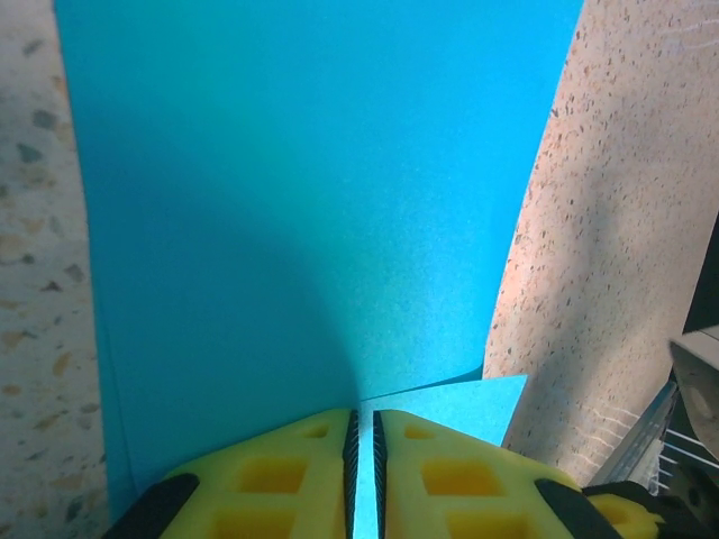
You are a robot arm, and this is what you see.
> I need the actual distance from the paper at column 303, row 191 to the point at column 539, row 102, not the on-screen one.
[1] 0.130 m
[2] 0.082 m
2
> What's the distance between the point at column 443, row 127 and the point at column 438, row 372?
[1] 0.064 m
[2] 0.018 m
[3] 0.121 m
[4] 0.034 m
1
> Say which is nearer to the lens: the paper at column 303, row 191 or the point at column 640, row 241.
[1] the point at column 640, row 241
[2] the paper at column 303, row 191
2
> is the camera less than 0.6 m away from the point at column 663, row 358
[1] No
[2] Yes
2
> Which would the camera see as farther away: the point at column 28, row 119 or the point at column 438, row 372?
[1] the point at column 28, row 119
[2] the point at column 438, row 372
2
